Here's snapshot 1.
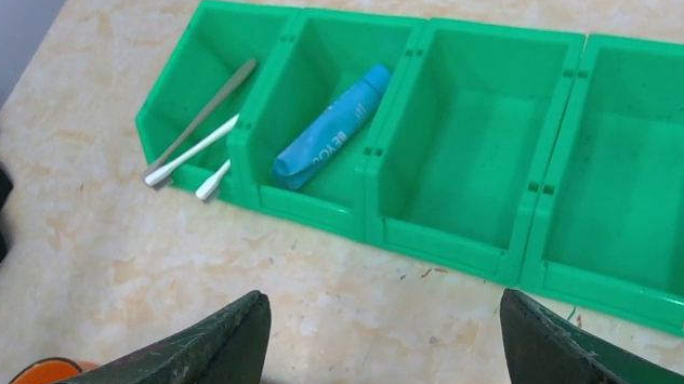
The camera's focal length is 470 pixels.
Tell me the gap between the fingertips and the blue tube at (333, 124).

about 30.3 cm

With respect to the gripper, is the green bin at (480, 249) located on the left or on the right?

right

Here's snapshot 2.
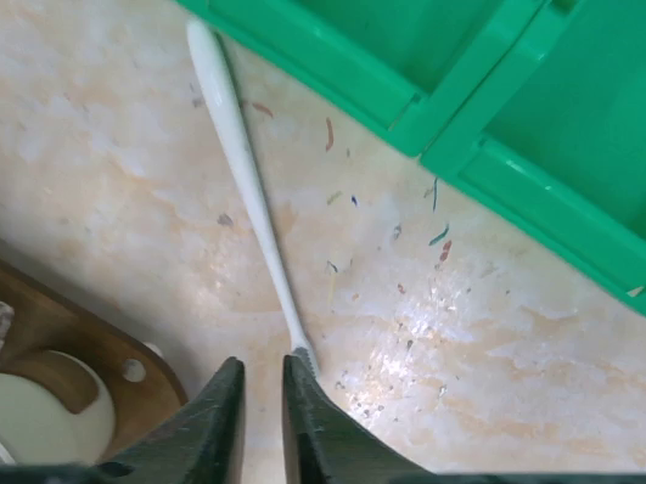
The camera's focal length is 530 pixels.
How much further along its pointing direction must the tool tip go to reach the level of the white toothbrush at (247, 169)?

about 13.1 cm

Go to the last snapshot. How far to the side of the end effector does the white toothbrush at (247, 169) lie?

left 1.0 cm

